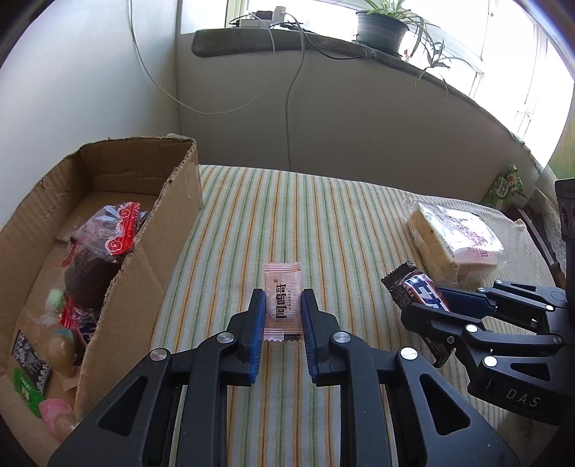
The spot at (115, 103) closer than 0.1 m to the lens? no
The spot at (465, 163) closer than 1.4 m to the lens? yes
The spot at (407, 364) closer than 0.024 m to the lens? no
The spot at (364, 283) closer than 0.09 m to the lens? no
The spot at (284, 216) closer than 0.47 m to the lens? yes
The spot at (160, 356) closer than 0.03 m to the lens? no
